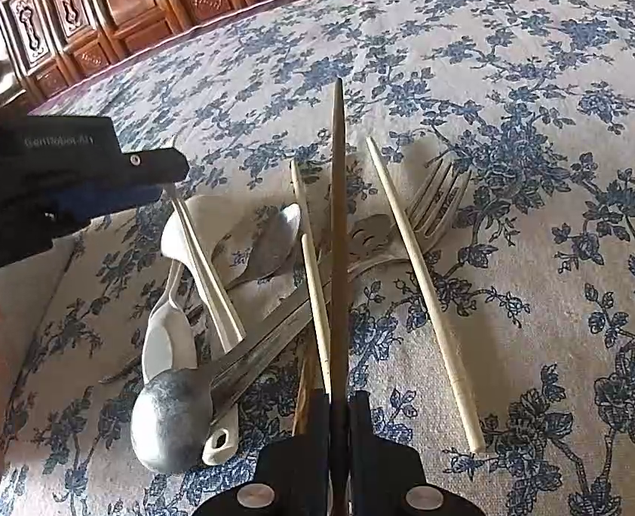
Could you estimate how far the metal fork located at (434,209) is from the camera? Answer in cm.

23.0 centimeters

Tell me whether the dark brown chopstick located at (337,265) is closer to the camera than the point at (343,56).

Yes

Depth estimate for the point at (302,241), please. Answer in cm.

23.7 centimeters

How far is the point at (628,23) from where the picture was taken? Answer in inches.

12.0 inches

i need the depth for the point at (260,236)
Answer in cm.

25.3 centimeters

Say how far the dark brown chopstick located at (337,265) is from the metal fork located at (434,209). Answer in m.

0.097 meters

